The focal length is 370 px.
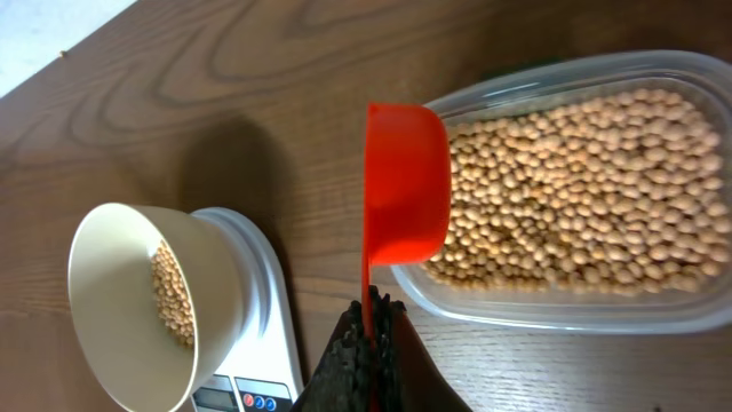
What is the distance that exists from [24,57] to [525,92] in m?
0.606

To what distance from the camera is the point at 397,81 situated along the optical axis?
0.269 meters

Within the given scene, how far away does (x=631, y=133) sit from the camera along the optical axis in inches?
6.57

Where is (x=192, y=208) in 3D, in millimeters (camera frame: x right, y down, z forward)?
(-178, 5, 388)

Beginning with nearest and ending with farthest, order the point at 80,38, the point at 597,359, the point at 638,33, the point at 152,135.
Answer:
the point at 638,33 → the point at 597,359 → the point at 152,135 → the point at 80,38

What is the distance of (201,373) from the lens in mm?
259

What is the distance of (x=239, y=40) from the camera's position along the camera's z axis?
0.335 m

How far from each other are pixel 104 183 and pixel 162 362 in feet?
0.848

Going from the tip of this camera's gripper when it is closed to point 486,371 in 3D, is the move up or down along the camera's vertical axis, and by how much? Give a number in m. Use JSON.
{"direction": "down", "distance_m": 0.082}

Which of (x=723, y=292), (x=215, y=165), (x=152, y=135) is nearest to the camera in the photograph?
(x=723, y=292)

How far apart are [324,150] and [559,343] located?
0.217 m

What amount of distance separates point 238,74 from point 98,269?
0.215 metres

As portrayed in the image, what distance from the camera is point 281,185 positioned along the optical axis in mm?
328

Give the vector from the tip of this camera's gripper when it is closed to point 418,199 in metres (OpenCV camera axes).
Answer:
(0.015, -0.036, 0.006)

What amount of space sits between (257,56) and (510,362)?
1.035 feet

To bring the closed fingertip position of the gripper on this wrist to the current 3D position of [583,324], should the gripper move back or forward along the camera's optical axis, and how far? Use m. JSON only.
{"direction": "forward", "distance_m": 0.074}

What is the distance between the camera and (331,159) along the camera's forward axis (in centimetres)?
30.2

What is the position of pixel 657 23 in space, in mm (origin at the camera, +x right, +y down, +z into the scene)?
(159, -97, 198)

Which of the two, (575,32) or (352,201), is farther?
(352,201)

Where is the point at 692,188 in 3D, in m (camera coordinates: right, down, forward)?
(0.140, -0.007, 0.156)

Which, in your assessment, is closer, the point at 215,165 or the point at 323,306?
the point at 323,306

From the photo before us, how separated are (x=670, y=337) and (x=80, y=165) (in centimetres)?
62.8

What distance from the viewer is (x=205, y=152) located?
0.370 m

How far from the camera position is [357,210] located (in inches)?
11.60

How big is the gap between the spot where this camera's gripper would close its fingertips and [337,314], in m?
0.227

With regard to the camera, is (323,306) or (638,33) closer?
(638,33)

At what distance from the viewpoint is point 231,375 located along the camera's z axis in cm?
35.4
